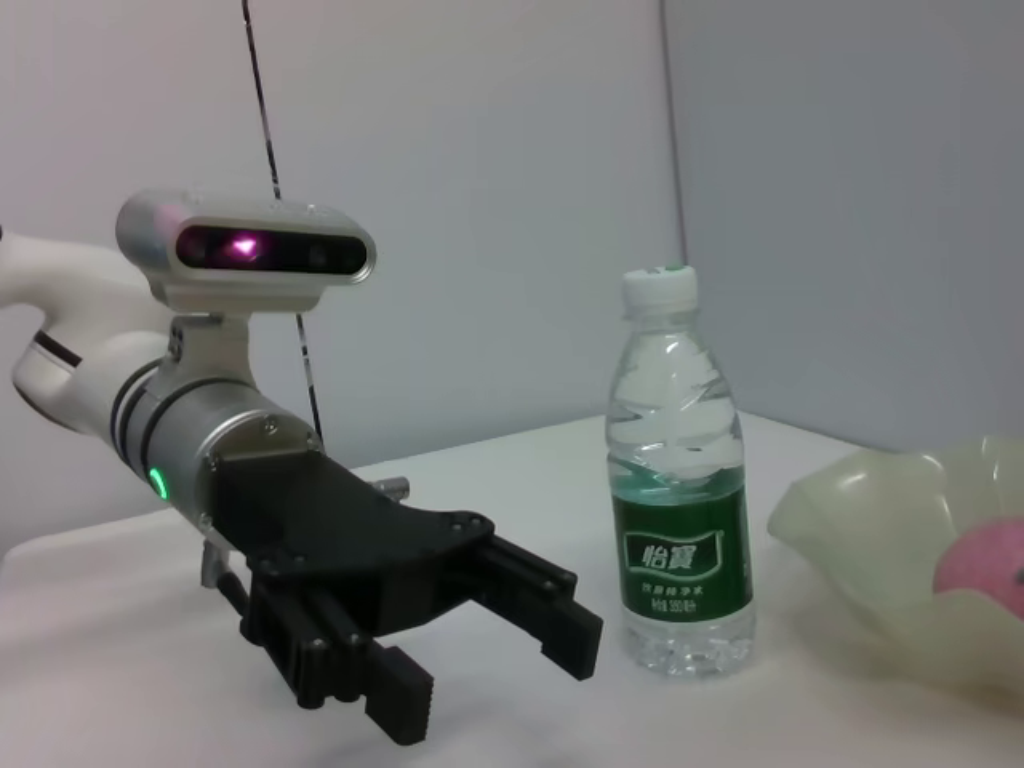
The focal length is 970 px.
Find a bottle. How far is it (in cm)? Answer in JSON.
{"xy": [674, 423], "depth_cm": 40.7}
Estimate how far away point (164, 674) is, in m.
0.492
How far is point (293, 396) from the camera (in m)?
0.839
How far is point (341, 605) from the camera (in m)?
0.292
